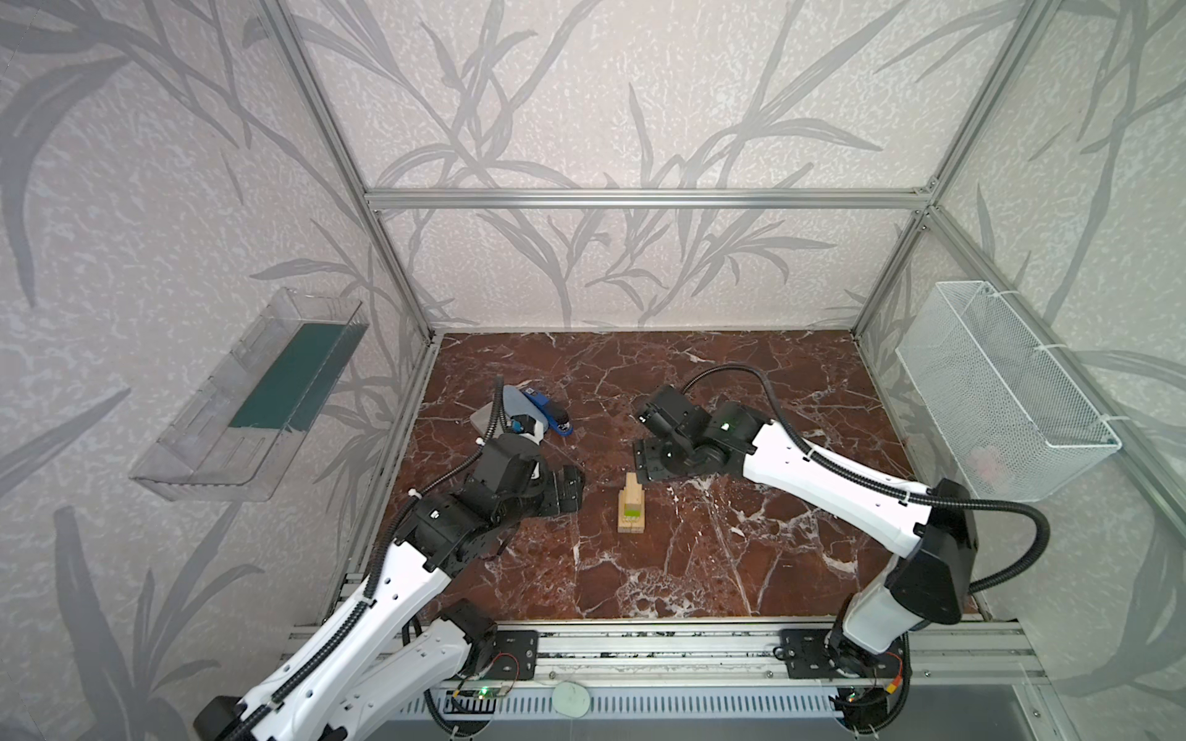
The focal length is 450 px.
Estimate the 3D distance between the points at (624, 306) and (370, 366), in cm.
62.9
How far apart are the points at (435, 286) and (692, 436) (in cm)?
87.2
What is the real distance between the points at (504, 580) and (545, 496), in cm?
29.7
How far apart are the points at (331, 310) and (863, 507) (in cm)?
96.0
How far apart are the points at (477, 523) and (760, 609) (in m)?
0.564
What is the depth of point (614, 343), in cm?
122.0
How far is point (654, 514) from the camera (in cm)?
91.4
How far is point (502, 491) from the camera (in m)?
0.544
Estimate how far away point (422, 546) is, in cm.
47.5
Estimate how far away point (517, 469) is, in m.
0.545
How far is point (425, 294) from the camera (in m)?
1.186
